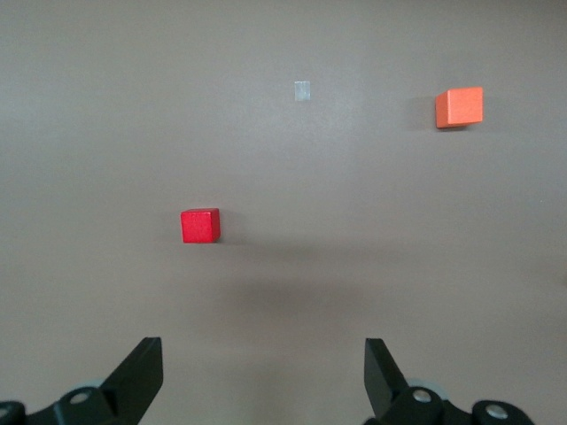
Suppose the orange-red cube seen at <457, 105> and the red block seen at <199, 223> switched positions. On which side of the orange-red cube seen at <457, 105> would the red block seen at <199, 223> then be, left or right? right
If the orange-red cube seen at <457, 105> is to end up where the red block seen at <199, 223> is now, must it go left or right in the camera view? left
